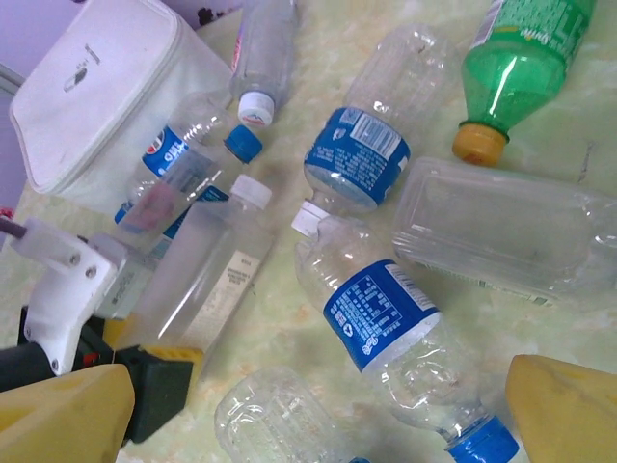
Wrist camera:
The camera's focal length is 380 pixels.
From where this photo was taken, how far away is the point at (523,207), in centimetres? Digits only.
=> 18.0
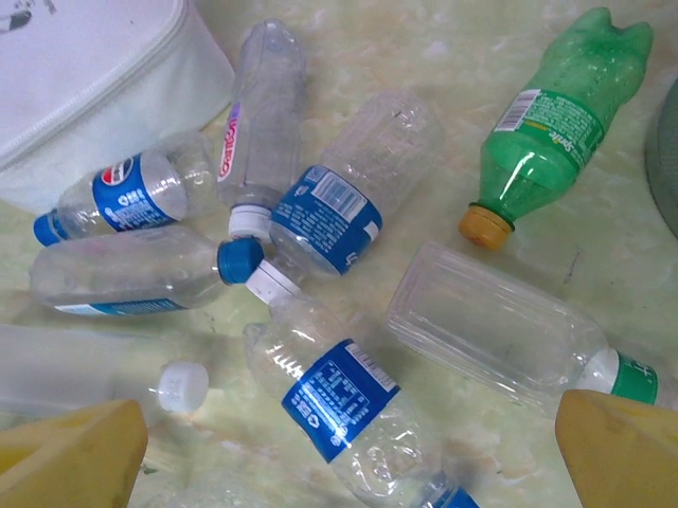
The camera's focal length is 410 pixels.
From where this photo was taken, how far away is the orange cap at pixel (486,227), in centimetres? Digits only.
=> 25.0
